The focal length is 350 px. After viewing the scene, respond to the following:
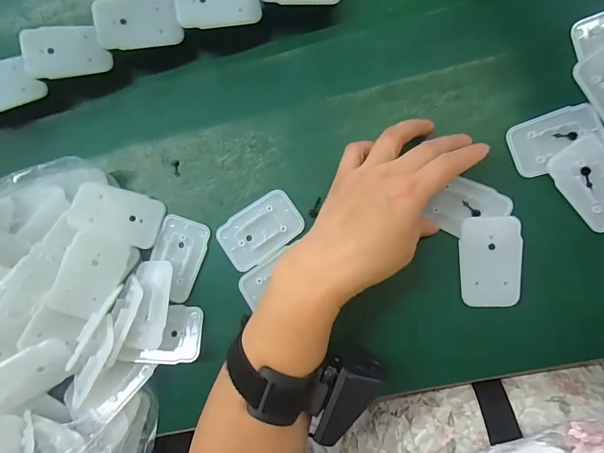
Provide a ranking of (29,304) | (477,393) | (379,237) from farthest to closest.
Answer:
1. (477,393)
2. (29,304)
3. (379,237)

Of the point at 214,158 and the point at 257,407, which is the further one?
the point at 214,158

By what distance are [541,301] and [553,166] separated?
10.7 cm

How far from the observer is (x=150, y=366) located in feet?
0.920

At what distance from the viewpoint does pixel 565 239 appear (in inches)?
10.83

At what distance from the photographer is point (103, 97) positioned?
0.327m

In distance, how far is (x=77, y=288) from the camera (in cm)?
27.4

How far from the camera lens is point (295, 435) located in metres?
0.236

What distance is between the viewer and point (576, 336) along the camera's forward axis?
27.2 centimetres

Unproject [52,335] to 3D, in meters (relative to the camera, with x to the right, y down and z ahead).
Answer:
(-0.202, 0.088, 0.278)

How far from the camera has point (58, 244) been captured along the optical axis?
267 mm

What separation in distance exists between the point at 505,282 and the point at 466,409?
115 millimetres

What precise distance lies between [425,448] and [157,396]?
0.747 feet

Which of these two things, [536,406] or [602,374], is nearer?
[536,406]

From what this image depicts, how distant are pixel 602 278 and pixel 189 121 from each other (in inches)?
14.04

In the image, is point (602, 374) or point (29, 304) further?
point (602, 374)

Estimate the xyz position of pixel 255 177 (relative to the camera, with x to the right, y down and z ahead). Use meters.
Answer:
(-0.040, -0.042, 0.295)

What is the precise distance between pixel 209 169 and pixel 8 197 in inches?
6.28

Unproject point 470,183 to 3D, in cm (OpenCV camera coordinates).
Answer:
(13.5, -3.4, 27.9)

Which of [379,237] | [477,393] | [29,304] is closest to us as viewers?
[379,237]

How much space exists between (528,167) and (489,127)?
0.043 metres

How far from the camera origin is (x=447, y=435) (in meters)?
0.288

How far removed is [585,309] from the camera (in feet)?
0.894
